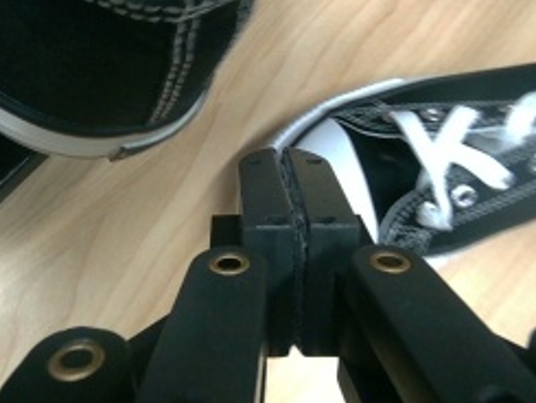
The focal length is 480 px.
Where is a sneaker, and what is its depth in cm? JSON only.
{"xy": [462, 152], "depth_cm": 19.1}
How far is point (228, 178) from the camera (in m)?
0.24
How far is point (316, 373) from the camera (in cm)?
22.6
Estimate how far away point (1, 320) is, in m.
0.22
